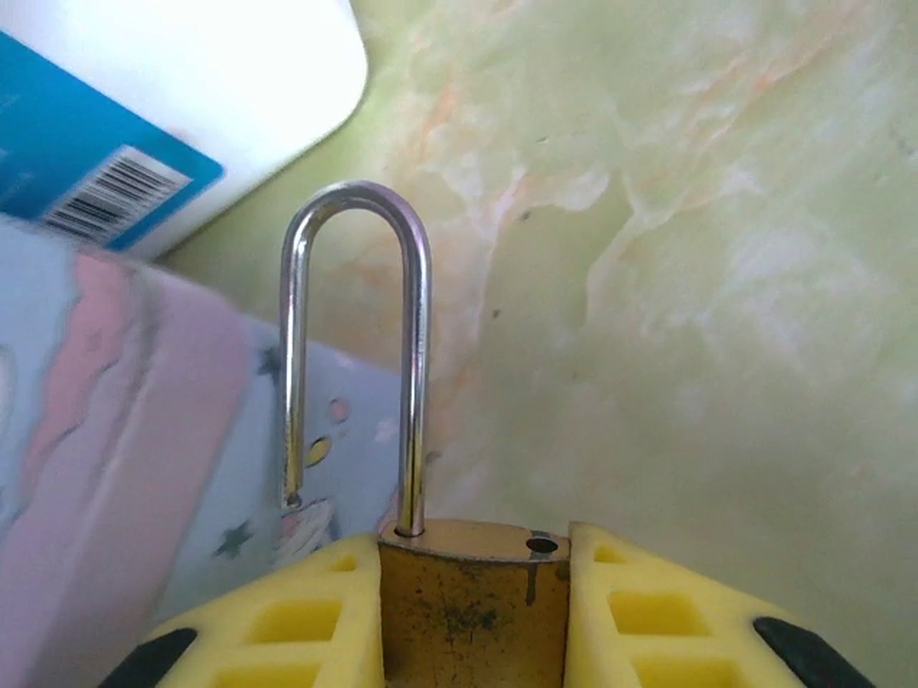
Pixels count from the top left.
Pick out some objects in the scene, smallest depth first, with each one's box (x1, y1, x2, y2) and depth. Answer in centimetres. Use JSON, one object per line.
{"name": "pink and blue package", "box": [0, 215, 399, 688], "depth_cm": 7.5}
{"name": "white plastic bottle", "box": [0, 0, 367, 258], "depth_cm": 13.6}

